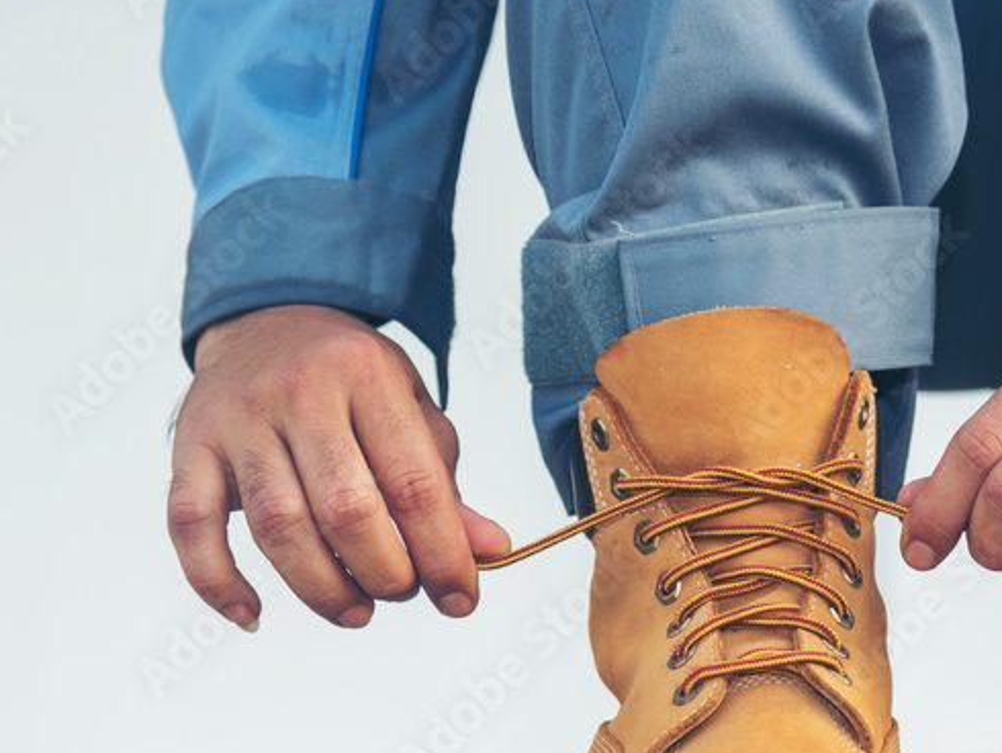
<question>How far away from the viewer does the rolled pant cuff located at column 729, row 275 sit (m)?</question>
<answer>approx. 0.653 metres</answer>
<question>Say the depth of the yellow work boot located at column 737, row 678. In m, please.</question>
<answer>approx. 0.651 metres</answer>
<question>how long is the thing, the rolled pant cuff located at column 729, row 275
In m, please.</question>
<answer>approx. 0.133 metres</answer>
